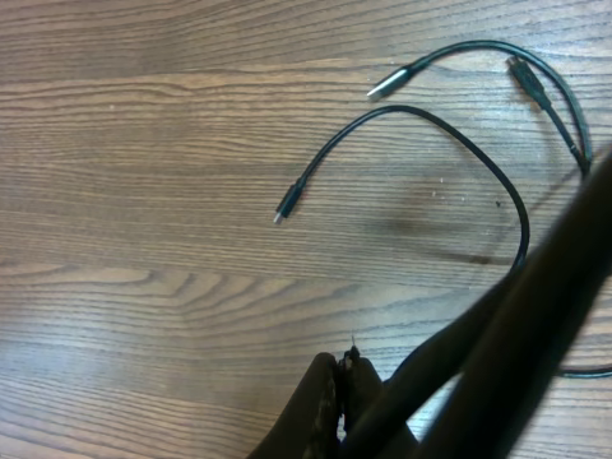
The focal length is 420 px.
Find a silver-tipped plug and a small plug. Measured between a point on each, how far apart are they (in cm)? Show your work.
Silver-tipped plug: at (399, 77), depth ≈ 28.4 cm
Small plug: at (520, 70), depth ≈ 26.6 cm
Gap across the image ≈ 7.6 cm
Depth gap = 28.4 - 26.6 = 1.8 cm
Total distance = √(gap across the image² + depth gap²) = √(7.6² + 1.8²) = 7.8 cm
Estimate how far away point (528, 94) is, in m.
0.27
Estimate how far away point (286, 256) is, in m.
0.33
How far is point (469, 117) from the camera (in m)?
0.28
